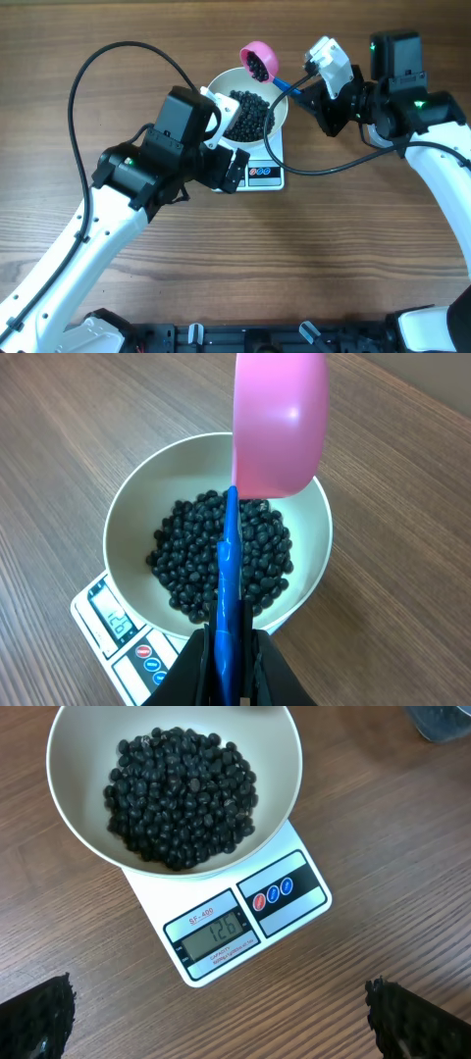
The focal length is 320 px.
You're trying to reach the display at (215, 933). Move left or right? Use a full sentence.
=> For alignment with the display at (215, 933), the direction of travel is left.
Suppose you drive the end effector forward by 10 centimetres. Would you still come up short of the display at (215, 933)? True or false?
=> True.
